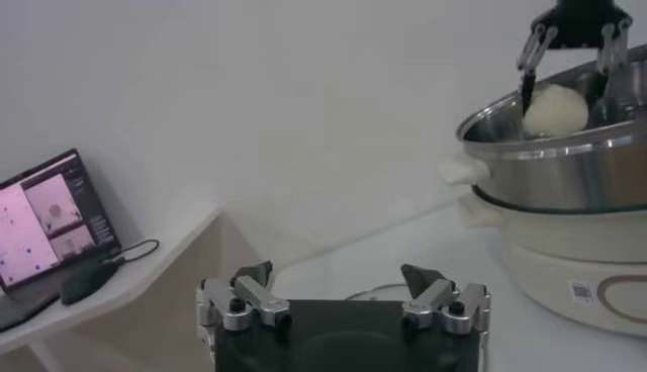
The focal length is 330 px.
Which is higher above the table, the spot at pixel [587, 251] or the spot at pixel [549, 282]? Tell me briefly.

The spot at pixel [587, 251] is higher.

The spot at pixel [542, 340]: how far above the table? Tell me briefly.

It's 0.0 cm up.

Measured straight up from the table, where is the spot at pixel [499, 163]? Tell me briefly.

It's 19.6 cm up.

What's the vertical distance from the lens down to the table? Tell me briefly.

The camera is at 32.8 cm.

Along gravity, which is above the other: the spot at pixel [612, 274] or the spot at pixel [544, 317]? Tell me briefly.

It's the spot at pixel [612, 274].

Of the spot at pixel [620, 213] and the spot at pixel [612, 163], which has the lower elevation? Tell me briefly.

It's the spot at pixel [620, 213].

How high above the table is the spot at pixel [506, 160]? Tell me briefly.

Its height is 19.9 cm.

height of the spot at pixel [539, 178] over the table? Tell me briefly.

It's 18.1 cm up.

